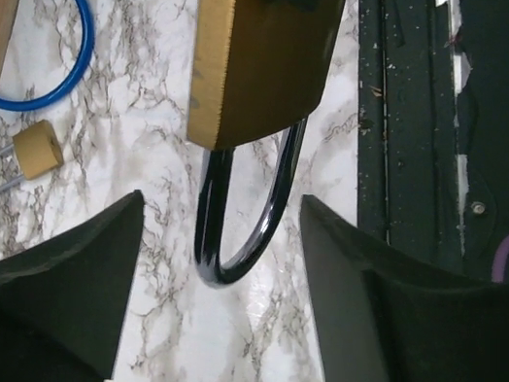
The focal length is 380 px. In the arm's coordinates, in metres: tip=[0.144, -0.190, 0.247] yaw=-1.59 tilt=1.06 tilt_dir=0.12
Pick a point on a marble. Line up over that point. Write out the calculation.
Marble: at (248, 332)
Where the gripper would land: (290, 215)
Offset right in the image: about -0.044 m
Offset up in the image: about -0.113 m
Image right, in the arm's axes = (cos(yaw), sin(yaw)) = (cos(-1.59), sin(-1.59)) = (-0.019, -1.000)
Image up, in the arm's axes = (-sin(yaw), cos(yaw)) = (1.000, -0.019)
Move = offset right * image right + offset up * image up = -0.044 * (-0.019, -1.000) + (-0.113) * (1.000, -0.019) = (-0.112, 0.046) m
Goal = tip + move = (0.144, -0.190) + (-0.112, 0.046) = (0.032, -0.144) m
Length of the move = sqrt((-0.112)^2 + 0.046^2) = 0.121 m
Already lined up (within 0.02 m)? 0.121 >= 0.02, so no
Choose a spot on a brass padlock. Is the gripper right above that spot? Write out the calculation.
Brass padlock: at (36, 148)
Where the gripper would land: (290, 215)
Offset right in the image: about -0.280 m
Offset up in the image: about 0.077 m
Image right, in the arm's axes = (cos(yaw), sin(yaw)) = (cos(-1.59), sin(-1.59)) = (-0.019, -1.000)
Image up, in the arm's axes = (-sin(yaw), cos(yaw)) = (1.000, -0.019)
Move = offset right * image right + offset up * image up = -0.280 * (-0.019, -1.000) + 0.077 * (1.000, -0.019) = (0.082, 0.279) m
Goal = tip + move = (0.144, -0.190) + (0.082, 0.279) = (0.226, 0.089) m
Length of the move = sqrt(0.082^2 + 0.279^2) = 0.291 m
Lined up (within 0.02 m)? 0.291 >= 0.02, so no
